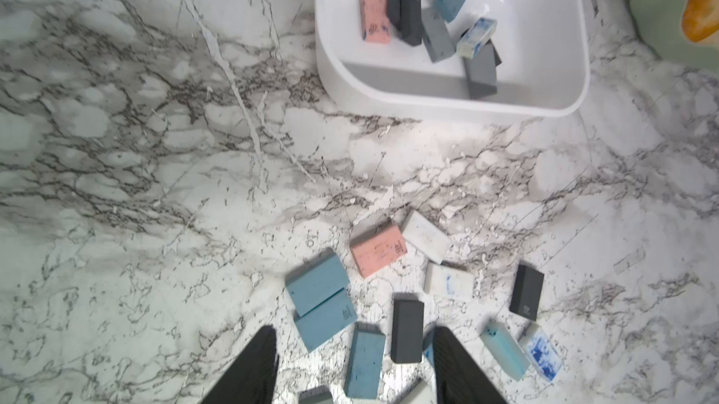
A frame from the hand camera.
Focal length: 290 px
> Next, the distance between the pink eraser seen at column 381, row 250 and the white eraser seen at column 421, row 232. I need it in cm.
approx. 4 centimetres
